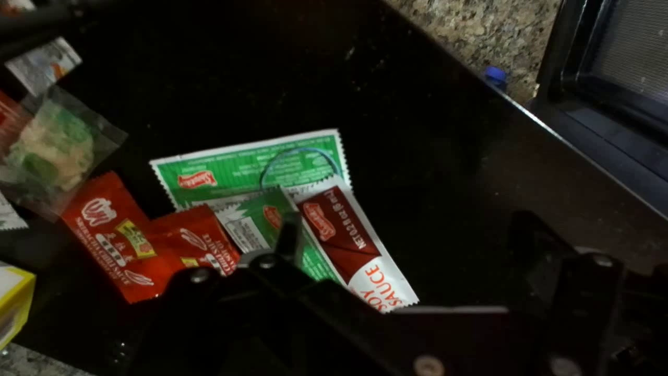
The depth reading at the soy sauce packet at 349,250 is 8.2 in.
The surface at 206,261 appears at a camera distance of 8.5 in.
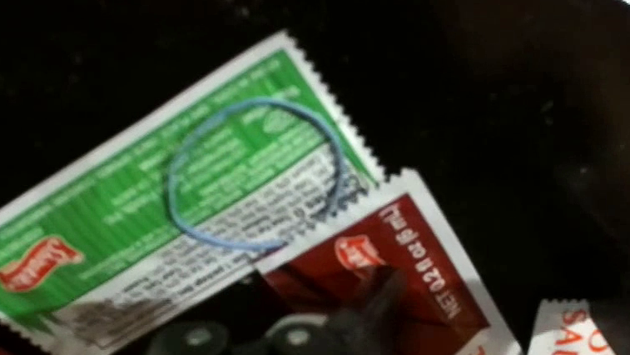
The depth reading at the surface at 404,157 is 5.4 in.
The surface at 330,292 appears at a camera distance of 5.4 in.
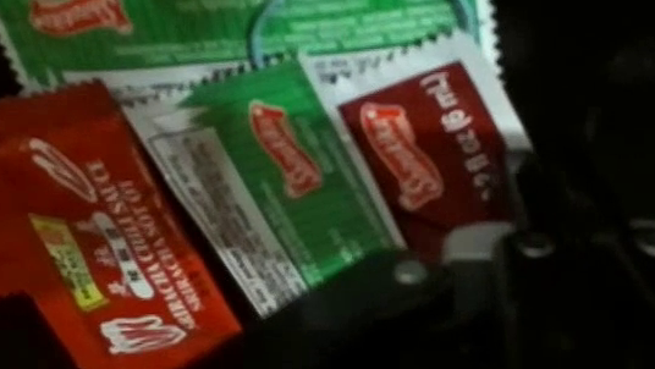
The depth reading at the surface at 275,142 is 6.9 in.
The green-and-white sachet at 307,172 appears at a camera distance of 7.0 in.
